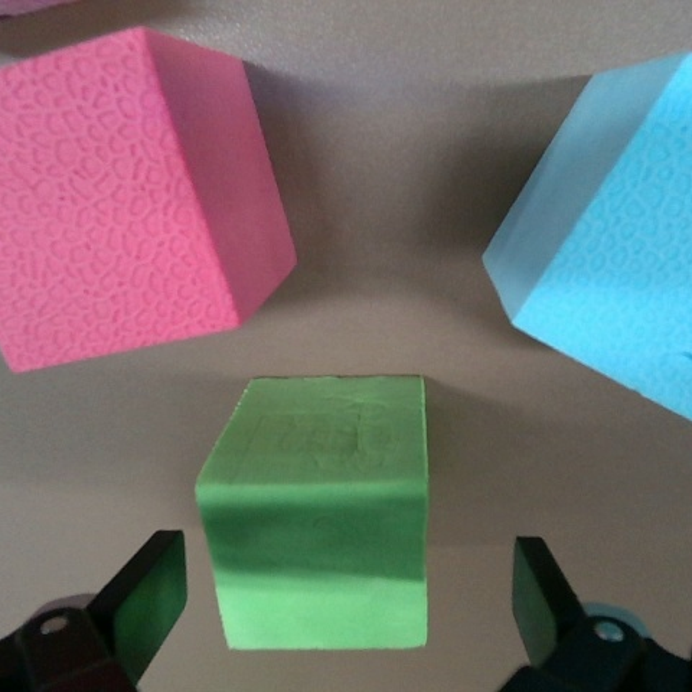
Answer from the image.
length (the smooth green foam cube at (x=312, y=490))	8 cm
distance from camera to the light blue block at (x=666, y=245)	11 cm
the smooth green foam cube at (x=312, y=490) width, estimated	6 cm
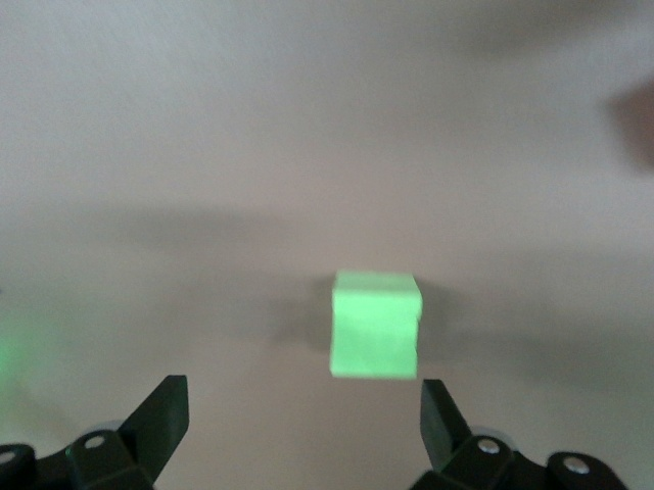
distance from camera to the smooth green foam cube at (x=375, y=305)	27 cm
